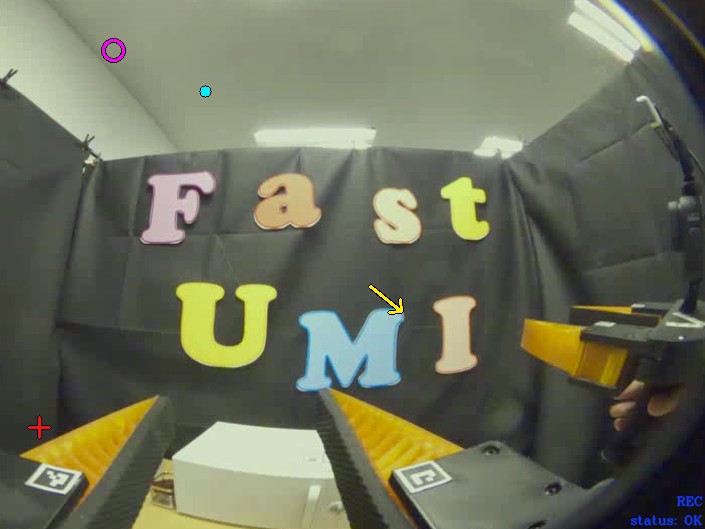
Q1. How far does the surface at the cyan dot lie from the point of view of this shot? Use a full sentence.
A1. The camera sees the surface at the cyan dot at a depth of 6.9ft.

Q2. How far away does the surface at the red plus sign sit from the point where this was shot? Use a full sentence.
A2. The camera's distance to the surface at the red plus sign comes out to 1.8ft.

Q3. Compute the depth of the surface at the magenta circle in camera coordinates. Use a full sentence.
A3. The surface at the magenta circle is at a depth of 4.5ft.

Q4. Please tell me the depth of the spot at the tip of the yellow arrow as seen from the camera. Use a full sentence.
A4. In camera coordinates, the spot at the tip of the yellow arrow has a depth of 3.6ft.

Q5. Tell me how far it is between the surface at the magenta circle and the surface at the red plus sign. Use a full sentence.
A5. The distance of the surface at the magenta circle from the surface at the red plus sign is about 9.0ft.

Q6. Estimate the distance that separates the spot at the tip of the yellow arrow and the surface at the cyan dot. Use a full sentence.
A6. The spot at the tip of the yellow arrow and the surface at the cyan dot sit about 8.0ft from each other.

